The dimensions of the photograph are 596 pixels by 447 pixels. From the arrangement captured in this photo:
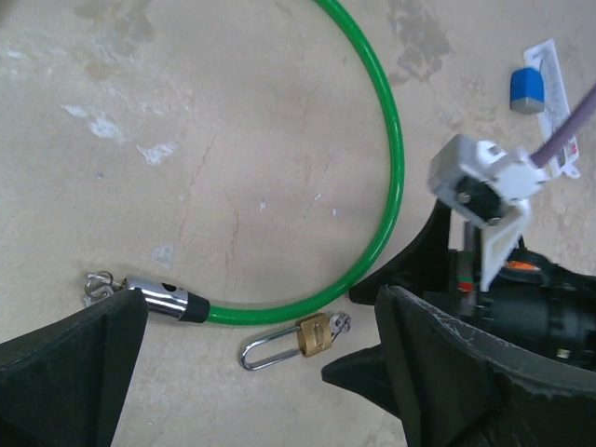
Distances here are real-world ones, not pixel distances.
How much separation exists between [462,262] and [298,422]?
0.20 m

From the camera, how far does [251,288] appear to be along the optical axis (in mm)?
307

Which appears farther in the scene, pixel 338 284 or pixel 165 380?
pixel 338 284

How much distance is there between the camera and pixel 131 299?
13.2 centimetres

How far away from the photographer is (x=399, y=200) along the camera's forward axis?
389mm

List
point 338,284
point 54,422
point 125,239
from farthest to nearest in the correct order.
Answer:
point 338,284 > point 125,239 > point 54,422

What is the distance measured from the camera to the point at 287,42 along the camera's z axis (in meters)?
0.33

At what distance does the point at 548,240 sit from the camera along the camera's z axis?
55.6 centimetres

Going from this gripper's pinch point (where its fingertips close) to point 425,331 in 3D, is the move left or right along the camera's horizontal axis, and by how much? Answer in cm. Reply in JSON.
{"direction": "right", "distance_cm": 4.9}

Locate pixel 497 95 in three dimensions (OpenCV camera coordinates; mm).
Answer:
(242, -155, 494)

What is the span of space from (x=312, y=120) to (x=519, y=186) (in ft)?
0.62

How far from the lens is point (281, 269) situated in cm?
32.1

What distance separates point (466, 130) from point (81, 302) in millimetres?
419

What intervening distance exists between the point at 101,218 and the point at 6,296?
6.8 centimetres

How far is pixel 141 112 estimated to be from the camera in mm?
263

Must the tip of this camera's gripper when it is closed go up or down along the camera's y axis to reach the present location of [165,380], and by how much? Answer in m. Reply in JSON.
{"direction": "down", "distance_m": 0.081}

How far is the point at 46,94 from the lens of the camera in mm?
233

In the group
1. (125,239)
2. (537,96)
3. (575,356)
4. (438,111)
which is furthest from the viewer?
(537,96)

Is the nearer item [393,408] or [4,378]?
[4,378]

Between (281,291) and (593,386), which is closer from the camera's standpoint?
(593,386)

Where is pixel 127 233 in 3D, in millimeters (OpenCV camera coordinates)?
(-112, 6, 257)

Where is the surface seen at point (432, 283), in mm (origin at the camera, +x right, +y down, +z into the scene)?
(103, 46, 310)

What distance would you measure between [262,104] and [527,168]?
196 mm

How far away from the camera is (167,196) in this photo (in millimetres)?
272

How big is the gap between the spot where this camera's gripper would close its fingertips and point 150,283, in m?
0.13

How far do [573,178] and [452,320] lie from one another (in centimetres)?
61.4

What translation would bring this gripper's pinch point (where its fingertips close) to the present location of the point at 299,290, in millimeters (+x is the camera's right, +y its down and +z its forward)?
(14, 29, 183)
